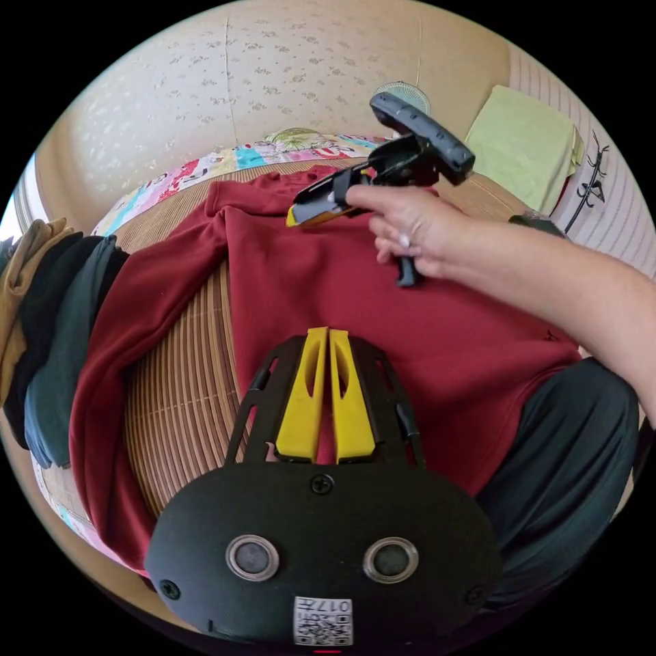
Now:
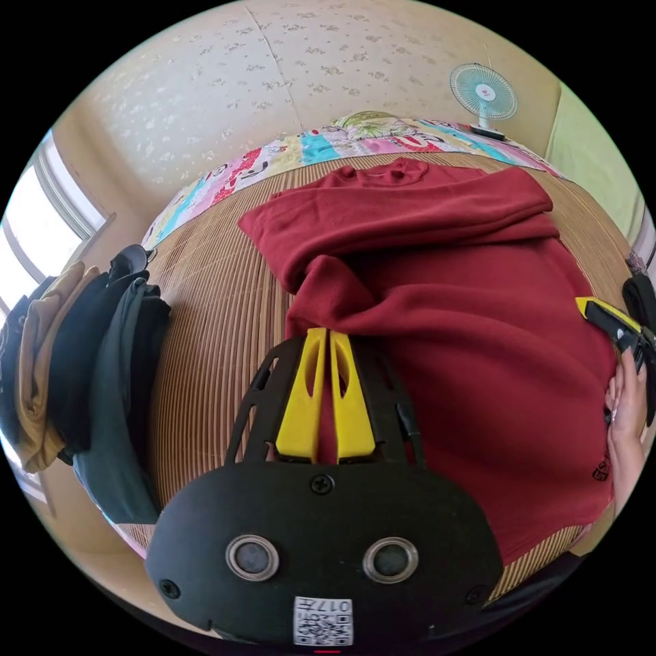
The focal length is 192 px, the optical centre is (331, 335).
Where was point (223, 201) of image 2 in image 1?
[169, 199]
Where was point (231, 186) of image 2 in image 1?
[175, 188]
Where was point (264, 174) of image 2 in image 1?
[205, 177]
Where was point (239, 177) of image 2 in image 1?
[181, 181]
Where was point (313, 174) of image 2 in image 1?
[246, 176]
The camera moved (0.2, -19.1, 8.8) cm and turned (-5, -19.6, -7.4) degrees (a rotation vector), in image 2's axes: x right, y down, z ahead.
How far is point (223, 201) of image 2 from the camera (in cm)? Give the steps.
In image 1: (169, 199)
Lens distortion: too large to triangulate
Estimated depth ~ 51.1 cm
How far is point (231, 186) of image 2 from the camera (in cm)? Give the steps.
In image 1: (175, 188)
Lens distortion: too large to triangulate
Estimated depth ~ 58.5 cm
